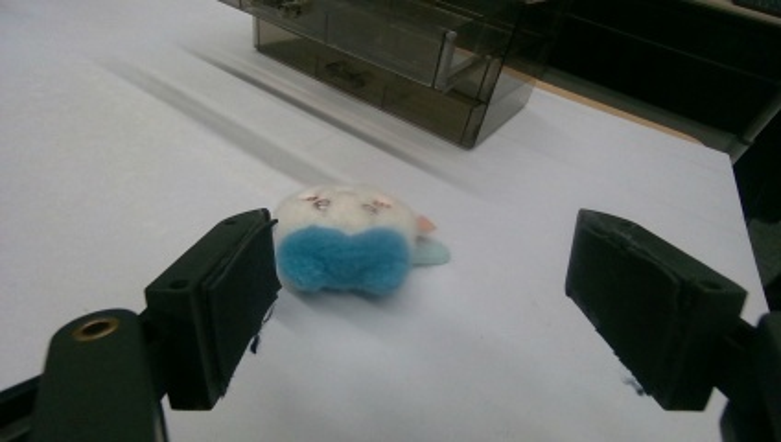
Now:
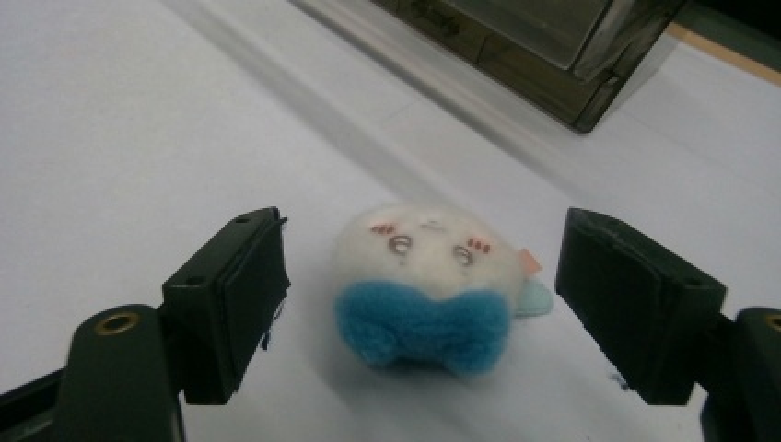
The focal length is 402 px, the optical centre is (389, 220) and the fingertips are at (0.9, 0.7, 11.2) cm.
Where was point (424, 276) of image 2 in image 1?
[340, 219]
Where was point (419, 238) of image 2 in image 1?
[335, 199]
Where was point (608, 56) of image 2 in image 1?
[457, 77]
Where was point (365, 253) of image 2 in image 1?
[297, 210]
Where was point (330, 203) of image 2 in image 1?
[269, 203]
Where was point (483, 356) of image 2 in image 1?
[390, 273]
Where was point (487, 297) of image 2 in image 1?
[388, 231]
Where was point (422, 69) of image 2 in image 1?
[339, 112]
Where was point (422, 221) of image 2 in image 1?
[338, 190]
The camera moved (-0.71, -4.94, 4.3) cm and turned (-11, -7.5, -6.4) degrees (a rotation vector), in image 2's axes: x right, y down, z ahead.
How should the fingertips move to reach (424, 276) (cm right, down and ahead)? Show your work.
Match in image 1: (340, 219)
Lens distortion: small
Corrected for the turn = (340, 219) rotated by (11, 7.5, 6.4) degrees = (397, 139)
Shift in y = 139 - 276 = -137 px
Pixels from centre = 139 - 220 = -81 px
Depth = (focal length * move down - pixels from centre * move ahead) / shift = (402 * (-4.94) - (-81) * 4.3) / (-137) = (-1985.88 - (-348.3)) / (-137) = -1637.58 / (-137) = 12.0 cm
Right of the camera = (x - centre x) * depth / focal length = (424 - 389) * 12.0 / 402 = 1.0 cm
Down from the camera = (y - centre y) * depth / focal length = (276 - 220) * 12.0 / 402 = 1.7 cm
From the fingertips = (right, down, depth) - fingertips = (1.0, 1.7, 12.0) - (0.9, 0.7, 11.2) = (0.1, 1.0, 0.8) cm
Is that point where the fingertips would close? maybe
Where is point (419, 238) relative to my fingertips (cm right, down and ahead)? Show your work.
Match in image 1: (335, 199)
Lens distortion: small
Corrected for the turn = (335, 199) rotated by (11, 7.5, 6.4) degrees = (394, 117)
Shift in y = 117 - 238 = -121 px
Pixels from centre = 117 - 220 = -103 px
Depth = (focal length * move down - pixels from centre * move ahead) / shift = (402 * (-4.94) - (-103) * 4.3) / (-121) = (-1985.88 - (-442.9)) / (-121) = -1542.98 / (-121) = 12.8 cm
Right of the camera = (x - centre x) * depth / focal length = (419 - 389) * 12.8 / 402 = 1.0 cm
Down from the camera = (y - centre y) * depth / focal length = (238 - 220) * 12.8 / 402 = 0.6 cm
From the fingertips = (right, down, depth) - fingertips = (1.0, 0.6, 12.8) - (0.9, 0.7, 11.2) = (0.1, -0.1, 1.6) cm
Is that point where the fingertips would close? no
